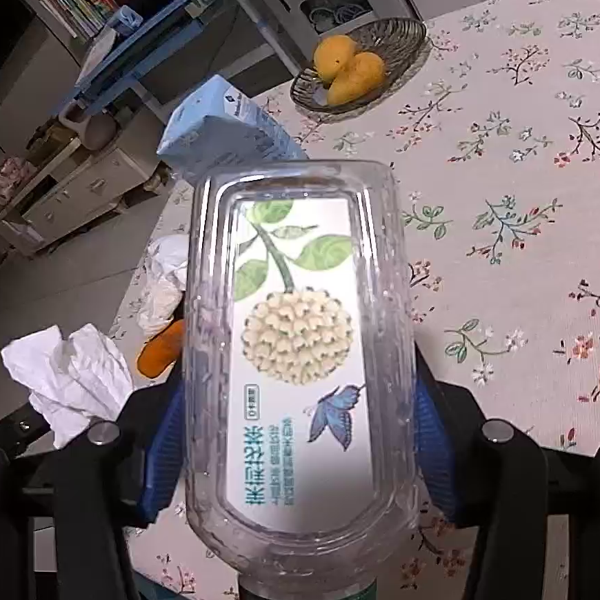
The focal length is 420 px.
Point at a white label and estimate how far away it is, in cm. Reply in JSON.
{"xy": [298, 414], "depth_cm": 8.7}
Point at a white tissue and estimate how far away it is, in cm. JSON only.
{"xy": [80, 380], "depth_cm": 14.7}
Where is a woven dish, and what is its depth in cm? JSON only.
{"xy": [398, 41], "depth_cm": 38.8}
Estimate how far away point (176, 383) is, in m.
0.095
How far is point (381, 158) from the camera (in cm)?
29.9
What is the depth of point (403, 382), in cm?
8.9
